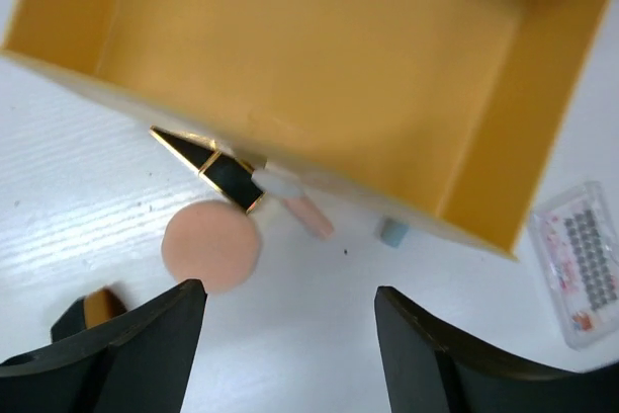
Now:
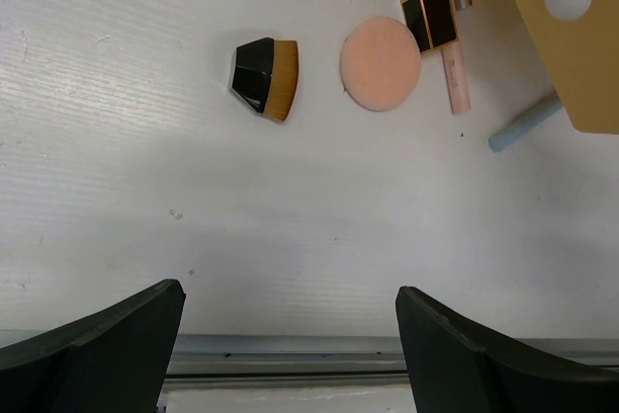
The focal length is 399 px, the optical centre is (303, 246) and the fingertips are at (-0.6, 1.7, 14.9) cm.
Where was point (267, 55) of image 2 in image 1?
[80, 311]
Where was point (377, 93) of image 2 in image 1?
[219, 279]
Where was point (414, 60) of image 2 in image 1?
[240, 227]
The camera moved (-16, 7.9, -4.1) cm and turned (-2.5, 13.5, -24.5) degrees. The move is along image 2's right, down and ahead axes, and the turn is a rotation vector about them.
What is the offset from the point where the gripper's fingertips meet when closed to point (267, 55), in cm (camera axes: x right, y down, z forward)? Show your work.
Match in image 1: (80, 311)
Lens distortion: small
Without the rotation = (80, 311) rotated by (2.5, -13.5, 24.5) degrees = (-67, 165)
Shift in x = -67 - 267 = -334 px
Pixels from centre = -67 - 303 = -370 px
Depth = (focal length · move right - pixels from centre · move ahead) / shift = (399 · (-16) - (-370) · (-4.1)) / (-334) = (-6384 - 1517) / (-334) = -7901 / (-334) = 23.7 cm
Right of the camera ≈ -2.2 cm
Down from the camera ≈ -11.5 cm
Offset = (right, down, depth) - fingertips = (-2.2, -11.5, 23.7) - (-0.6, 1.7, 14.9) = (-1.6, -13.2, 8.8) cm
Is that point where the fingertips would close? no
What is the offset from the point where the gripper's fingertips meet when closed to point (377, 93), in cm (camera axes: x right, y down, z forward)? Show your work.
Match in image 1: (219, 279)
Lens distortion: small
Without the rotation = (219, 279) rotated by (2.5, -13.5, 24.5) degrees = (114, 202)
Shift in x = 114 - 377 = -263 px
Pixels from centre = 114 - 303 = -189 px
Depth = (focal length · move right - pixels from centre · move ahead) / shift = (399 · (-16) - (-189) · (-4.1)) / (-263) = (-6384 - 774.9) / (-263) = -7158.9 / (-263) = 27.2 cm
Right of the camera = (x - centre x) · depth / focal length = (377 - 303) · 27.2 / 399 = 5.0 cm
Down from the camera = (y - centre y) · depth / focal length = (93 - 246) · 27.2 / 399 = -10.4 cm
Offset = (right, down, depth) - fingertips = (5.0, -10.4, 27.2) - (-0.6, 1.7, 14.9) = (5.6, -12.1, 12.3) cm
Is that point where the fingertips would close? no
